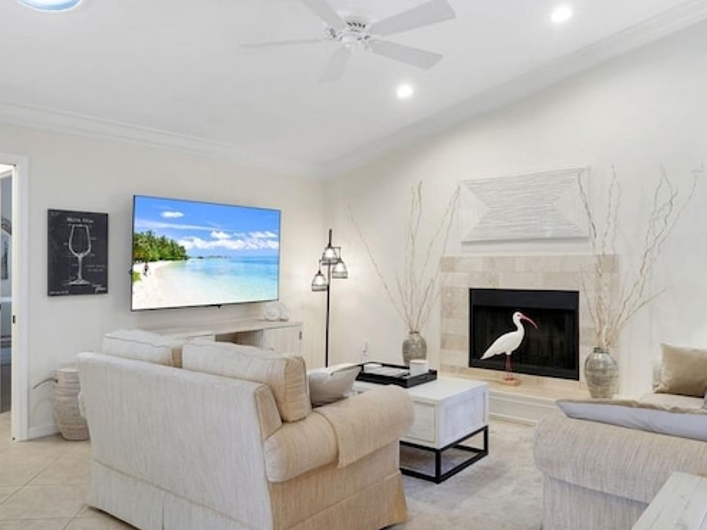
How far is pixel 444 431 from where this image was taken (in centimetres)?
341

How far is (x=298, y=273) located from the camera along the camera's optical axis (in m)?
6.34

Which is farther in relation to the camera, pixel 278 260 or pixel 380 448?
pixel 278 260

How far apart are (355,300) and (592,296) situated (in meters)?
2.57

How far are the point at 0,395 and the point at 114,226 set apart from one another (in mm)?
2046

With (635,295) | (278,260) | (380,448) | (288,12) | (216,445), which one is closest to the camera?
(216,445)

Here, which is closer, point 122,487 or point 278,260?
point 122,487

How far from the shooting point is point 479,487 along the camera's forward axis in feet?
10.8

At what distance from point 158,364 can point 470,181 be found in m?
3.76

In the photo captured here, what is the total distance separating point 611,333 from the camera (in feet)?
15.3

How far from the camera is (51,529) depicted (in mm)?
2715

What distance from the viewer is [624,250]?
15.3 ft

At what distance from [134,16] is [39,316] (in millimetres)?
2316

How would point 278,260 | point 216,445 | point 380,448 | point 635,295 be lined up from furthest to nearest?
point 278,260
point 635,295
point 380,448
point 216,445

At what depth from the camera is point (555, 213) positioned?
4.98 metres

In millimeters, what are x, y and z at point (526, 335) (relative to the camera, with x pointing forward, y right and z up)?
(5175, 1608, -656)

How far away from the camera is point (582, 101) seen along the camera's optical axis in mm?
4912

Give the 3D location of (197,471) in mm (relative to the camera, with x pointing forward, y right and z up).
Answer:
(2327, -660, -875)

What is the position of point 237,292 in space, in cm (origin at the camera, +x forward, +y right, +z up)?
(546, -114, -27)

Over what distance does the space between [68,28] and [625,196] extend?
4.28m

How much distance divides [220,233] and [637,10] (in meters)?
3.91

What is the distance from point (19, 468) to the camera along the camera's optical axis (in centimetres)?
352
